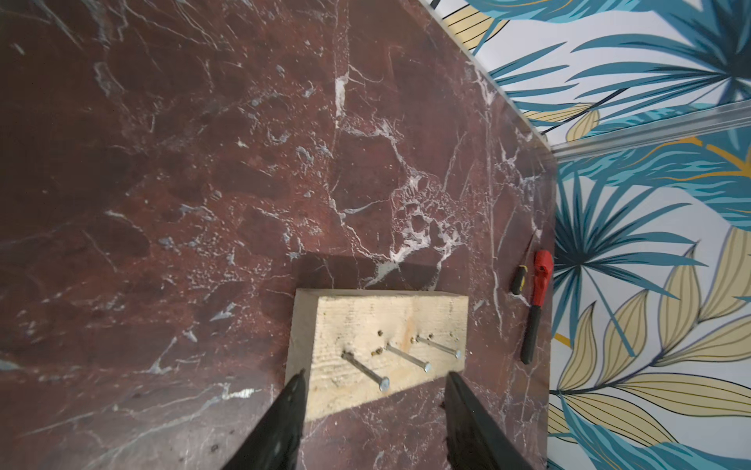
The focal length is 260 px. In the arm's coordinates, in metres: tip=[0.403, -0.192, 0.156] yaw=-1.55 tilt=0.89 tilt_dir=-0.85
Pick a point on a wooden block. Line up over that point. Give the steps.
Wooden block: pixel (340, 319)
Where the gripper would land: (250, 315)
Offset right in the picture ≈ 0.051 m
Offset up in the picture ≈ -0.003 m
Picture right, in the arm's axes = (cos(yaw), sin(yaw)) = (cos(-1.55), sin(-1.55)) = (0.021, -1.000)
Picture up, in the arm's axes = (-sin(yaw), cos(yaw)) = (1.000, 0.021)
Move = offset right × picture right + offset up × picture up = 0.051 × (0.021, -1.000) + (-0.003) × (1.000, 0.021) = (-0.002, -0.051) m
New position = tip + move = (0.403, -0.192) + (-0.002, -0.051) = (0.401, -0.243) m
Length of the move = √((-0.002)² + (-0.051)²) = 0.051 m
Lined up before the move (within 0.02 m)? 0.051 ≥ 0.02, so no
